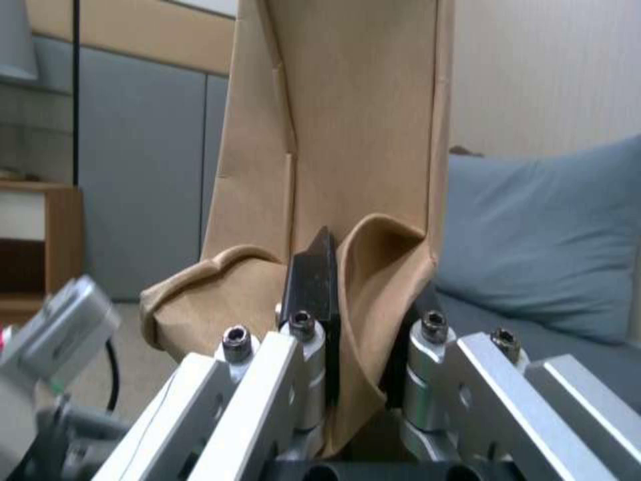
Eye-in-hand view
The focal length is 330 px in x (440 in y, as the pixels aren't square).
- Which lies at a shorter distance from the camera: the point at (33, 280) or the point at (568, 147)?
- the point at (568, 147)
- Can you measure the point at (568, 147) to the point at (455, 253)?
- 44.2 cm
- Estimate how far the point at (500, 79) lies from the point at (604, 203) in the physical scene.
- 59.2 cm
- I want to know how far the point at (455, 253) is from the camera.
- 104.8 cm
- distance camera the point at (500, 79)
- 128.6 cm
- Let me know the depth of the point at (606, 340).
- 78.5 cm
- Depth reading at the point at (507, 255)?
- 94.3 cm
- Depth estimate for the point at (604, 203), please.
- 85.5 cm
